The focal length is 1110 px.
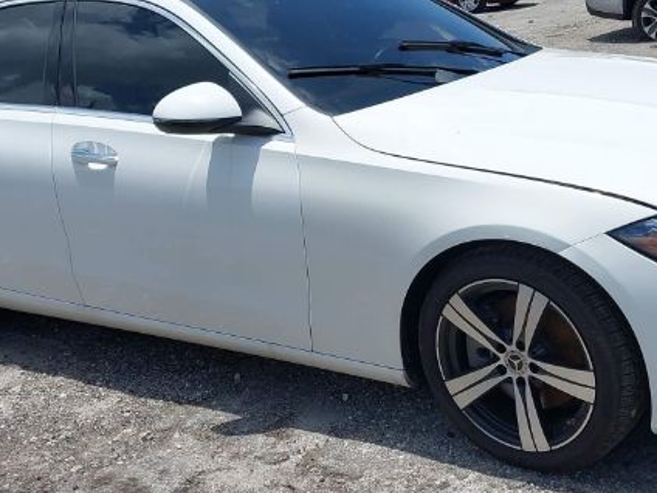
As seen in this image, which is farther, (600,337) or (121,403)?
(121,403)

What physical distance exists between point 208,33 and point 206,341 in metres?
1.16

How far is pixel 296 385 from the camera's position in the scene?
14.6 ft

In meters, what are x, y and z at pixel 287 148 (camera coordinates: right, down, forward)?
(-0.14, -0.34, 3.81)

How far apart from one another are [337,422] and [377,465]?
39 centimetres

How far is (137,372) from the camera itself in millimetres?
4803

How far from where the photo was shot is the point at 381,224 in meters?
3.57

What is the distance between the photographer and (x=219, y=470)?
12.6 ft

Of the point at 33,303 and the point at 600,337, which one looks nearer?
the point at 600,337

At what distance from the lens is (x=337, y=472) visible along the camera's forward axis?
3.73 m

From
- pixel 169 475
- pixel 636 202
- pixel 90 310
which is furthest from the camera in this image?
pixel 90 310

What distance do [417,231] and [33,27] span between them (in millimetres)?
2166

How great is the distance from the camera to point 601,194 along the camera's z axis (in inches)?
126

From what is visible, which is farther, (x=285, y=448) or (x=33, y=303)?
(x=33, y=303)

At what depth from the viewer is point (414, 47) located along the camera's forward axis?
4.39 m

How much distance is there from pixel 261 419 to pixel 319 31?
1495 mm

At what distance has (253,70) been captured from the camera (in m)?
3.98

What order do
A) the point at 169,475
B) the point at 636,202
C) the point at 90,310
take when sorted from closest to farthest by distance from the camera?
the point at 636,202, the point at 169,475, the point at 90,310

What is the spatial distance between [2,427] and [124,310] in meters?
0.66

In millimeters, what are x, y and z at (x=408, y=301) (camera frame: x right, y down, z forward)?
(262, 180, 3614)

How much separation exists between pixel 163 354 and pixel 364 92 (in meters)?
1.67

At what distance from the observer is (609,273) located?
315 centimetres

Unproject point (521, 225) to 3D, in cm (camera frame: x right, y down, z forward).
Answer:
(57, -6, 326)
